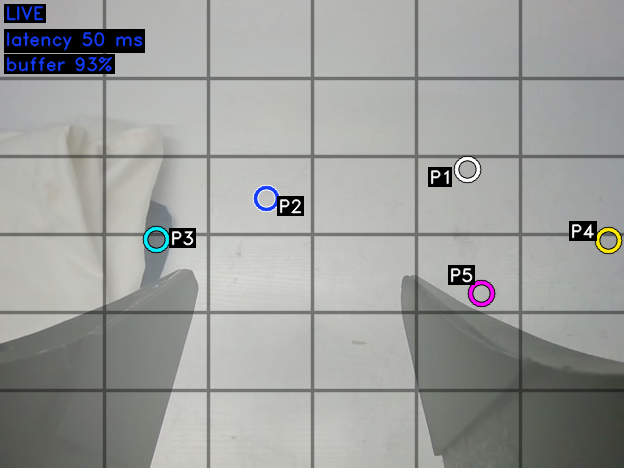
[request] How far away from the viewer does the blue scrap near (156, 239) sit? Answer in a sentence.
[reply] The depth at the blue scrap near (156, 239) is 30.4 cm.
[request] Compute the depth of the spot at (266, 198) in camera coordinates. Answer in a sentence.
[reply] The spot at (266, 198) lies at roughly 32.9 cm from the camera.
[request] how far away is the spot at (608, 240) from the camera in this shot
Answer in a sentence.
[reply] Relative to the camera, the spot at (608, 240) sits at a depth of 34.5 cm.
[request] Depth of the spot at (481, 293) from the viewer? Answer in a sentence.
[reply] The camera is separated from the spot at (481, 293) by 32.9 cm.
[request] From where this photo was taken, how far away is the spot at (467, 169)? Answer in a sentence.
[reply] The z-distance from the camera to the spot at (467, 169) is 34.6 cm.
